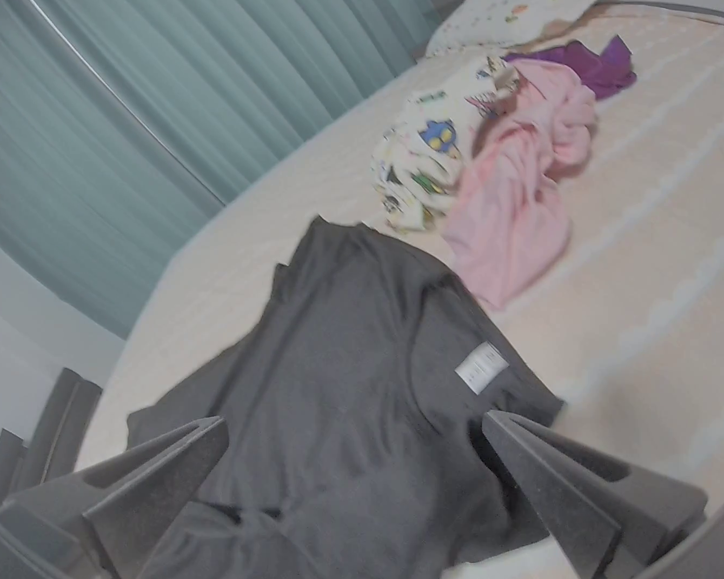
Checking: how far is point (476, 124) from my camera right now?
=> 26.2 cm
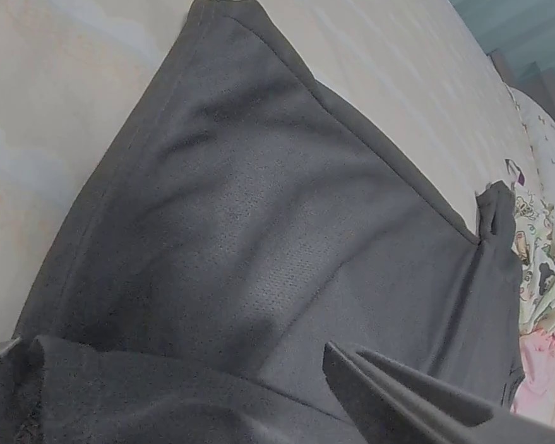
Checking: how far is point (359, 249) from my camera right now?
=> 19.1 cm
